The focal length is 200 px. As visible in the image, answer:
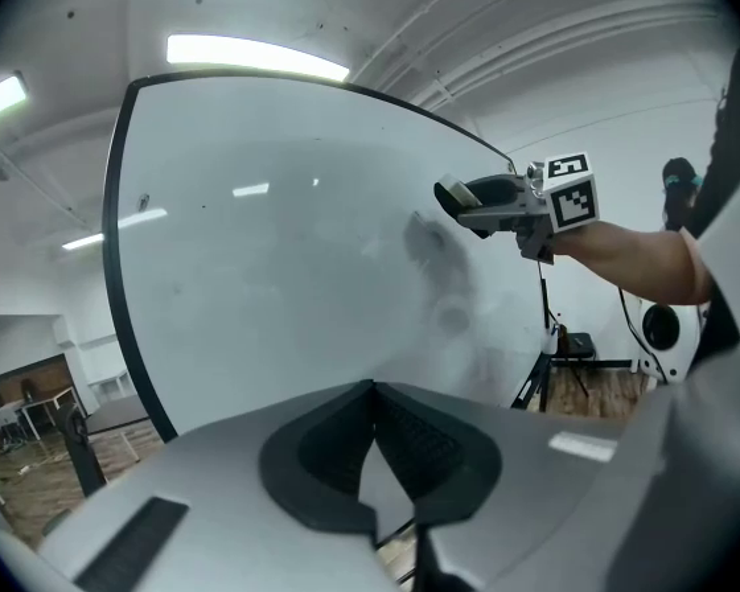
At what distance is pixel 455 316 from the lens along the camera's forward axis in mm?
364

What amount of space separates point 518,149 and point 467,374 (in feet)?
7.015

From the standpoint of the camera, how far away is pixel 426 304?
1.057 feet

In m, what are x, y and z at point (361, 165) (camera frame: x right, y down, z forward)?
(-0.012, -0.195, 0.264)

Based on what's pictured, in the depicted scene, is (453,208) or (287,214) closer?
(287,214)

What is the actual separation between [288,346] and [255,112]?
0.305m

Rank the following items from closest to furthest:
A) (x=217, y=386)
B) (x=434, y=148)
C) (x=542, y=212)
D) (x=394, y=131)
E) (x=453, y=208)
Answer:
1. (x=217, y=386)
2. (x=542, y=212)
3. (x=453, y=208)
4. (x=394, y=131)
5. (x=434, y=148)

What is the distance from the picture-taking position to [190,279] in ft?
0.515

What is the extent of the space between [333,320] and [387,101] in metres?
0.434

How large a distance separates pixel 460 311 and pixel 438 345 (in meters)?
0.090

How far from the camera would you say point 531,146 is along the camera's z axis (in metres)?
1.238

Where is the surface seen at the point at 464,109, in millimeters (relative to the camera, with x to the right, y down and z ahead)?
(1025, -1971, 1503)

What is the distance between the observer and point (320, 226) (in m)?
0.231

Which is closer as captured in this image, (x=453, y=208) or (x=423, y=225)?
(x=453, y=208)

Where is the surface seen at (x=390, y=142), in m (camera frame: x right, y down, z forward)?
(0.038, -0.273, 0.297)

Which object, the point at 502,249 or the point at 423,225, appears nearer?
the point at 423,225

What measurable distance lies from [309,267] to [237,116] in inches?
8.86

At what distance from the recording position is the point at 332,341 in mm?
236

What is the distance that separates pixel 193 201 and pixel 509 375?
79.5cm

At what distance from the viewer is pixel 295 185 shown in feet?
0.702

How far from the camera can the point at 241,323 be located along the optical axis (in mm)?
183

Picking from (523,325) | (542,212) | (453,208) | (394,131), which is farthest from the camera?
(523,325)

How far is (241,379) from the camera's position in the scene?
180 mm
